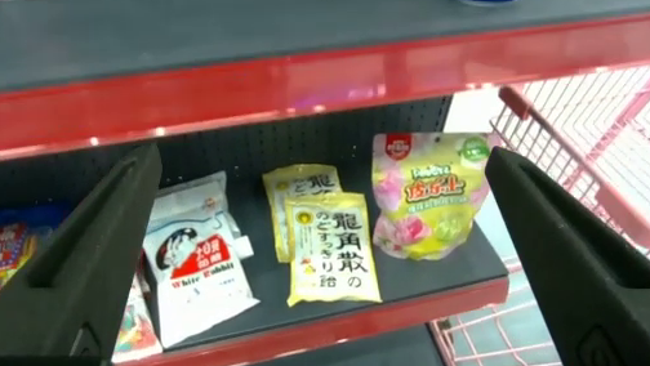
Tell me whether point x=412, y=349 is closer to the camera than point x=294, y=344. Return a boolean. False
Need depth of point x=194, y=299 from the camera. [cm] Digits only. 56.9
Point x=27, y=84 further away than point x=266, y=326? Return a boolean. False
